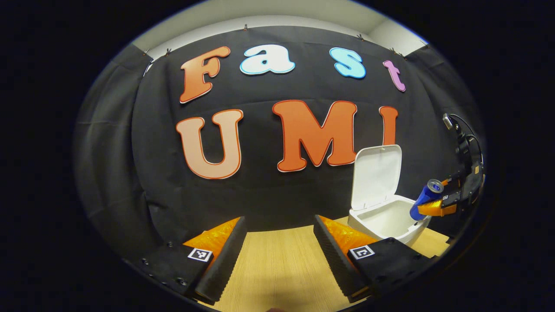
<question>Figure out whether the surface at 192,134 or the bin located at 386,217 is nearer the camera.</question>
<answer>the bin located at 386,217</answer>
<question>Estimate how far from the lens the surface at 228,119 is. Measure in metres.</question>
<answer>approximately 0.50 m</answer>
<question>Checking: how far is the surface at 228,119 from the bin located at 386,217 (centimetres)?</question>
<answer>approximately 72 cm</answer>
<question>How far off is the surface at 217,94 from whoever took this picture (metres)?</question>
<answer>approximately 0.47 m</answer>
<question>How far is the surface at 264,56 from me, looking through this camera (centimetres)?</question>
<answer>approximately 45 cm</answer>
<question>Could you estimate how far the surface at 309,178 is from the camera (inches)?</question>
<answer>approximately 22 in</answer>
